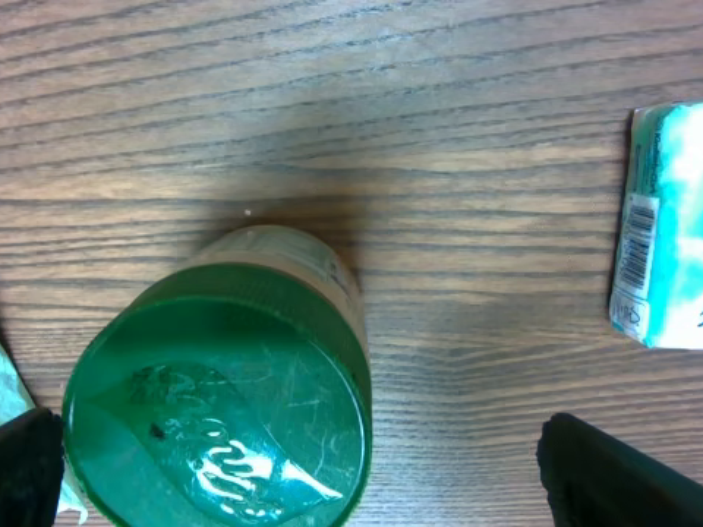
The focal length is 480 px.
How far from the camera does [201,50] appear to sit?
0.509 feet

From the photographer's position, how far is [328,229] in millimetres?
170

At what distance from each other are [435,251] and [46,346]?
15.6 centimetres

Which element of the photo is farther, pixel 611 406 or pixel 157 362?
pixel 611 406

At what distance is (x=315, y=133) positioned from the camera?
0.162 meters

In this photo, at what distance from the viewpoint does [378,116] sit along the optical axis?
6.36 inches

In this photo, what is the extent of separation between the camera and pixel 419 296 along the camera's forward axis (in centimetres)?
17.7

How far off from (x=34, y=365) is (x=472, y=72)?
0.198m

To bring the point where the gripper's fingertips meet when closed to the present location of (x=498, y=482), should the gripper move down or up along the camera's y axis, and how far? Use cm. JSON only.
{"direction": "down", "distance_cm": 5.4}

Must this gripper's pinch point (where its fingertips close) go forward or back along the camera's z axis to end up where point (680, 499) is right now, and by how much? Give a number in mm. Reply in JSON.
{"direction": "back", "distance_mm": 30}

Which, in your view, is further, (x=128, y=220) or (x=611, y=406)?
(x=611, y=406)

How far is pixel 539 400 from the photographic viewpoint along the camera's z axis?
18.8cm

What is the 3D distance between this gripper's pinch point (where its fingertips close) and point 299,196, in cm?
9.3

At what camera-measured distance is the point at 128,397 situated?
8.6cm

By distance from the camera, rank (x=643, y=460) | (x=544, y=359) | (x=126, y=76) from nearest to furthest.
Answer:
(x=643, y=460), (x=126, y=76), (x=544, y=359)

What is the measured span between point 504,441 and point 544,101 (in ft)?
0.417

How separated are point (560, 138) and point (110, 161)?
0.511ft

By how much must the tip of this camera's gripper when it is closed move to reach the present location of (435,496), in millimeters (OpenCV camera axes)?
(42, 61, 103)

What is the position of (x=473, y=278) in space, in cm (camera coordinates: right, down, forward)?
(4.4, 0.5, 17.6)

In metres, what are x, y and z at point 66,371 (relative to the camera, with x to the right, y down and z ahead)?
(-0.114, 0.043, 0.181)

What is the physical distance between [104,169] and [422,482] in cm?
17.3

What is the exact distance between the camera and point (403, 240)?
172 mm

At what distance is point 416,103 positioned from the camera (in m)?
0.161

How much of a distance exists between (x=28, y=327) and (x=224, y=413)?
13.6 centimetres

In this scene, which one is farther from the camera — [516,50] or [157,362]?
[516,50]

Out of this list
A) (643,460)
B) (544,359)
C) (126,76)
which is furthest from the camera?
(544,359)

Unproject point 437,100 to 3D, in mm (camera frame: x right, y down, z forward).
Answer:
(28, -55, 161)
